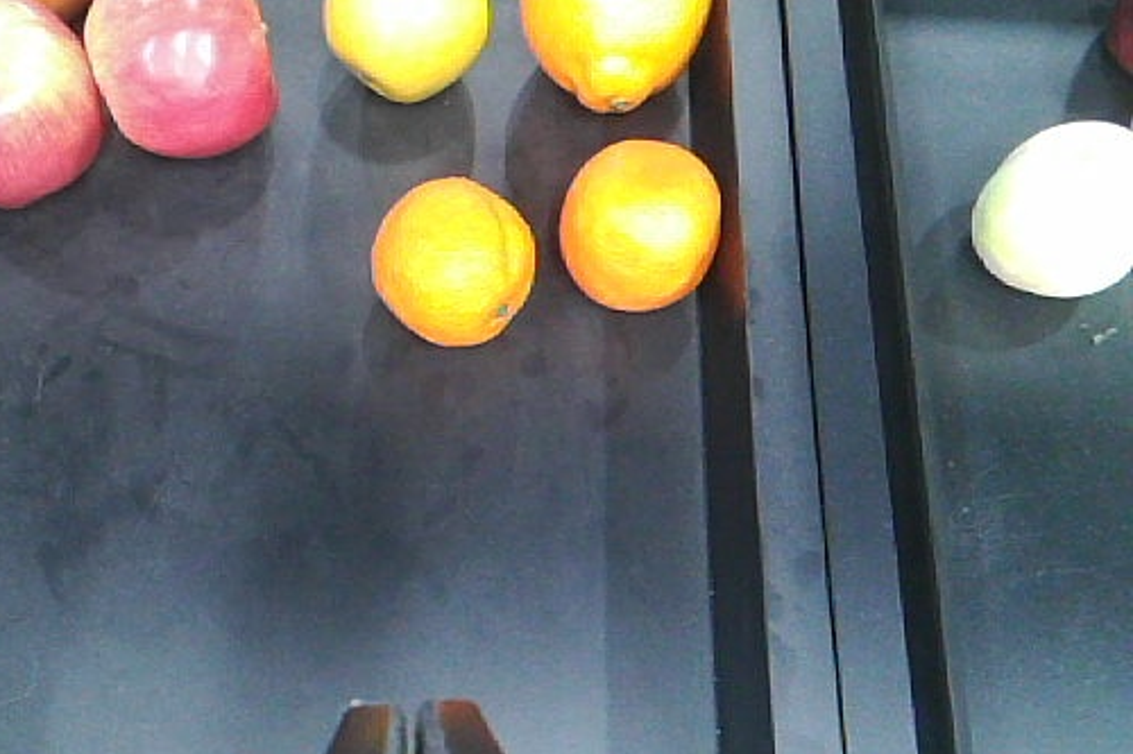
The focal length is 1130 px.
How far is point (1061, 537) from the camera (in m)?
0.509
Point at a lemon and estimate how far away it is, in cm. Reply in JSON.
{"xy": [404, 44], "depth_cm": 54.5}
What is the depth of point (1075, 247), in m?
0.511
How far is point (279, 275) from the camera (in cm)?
56.3
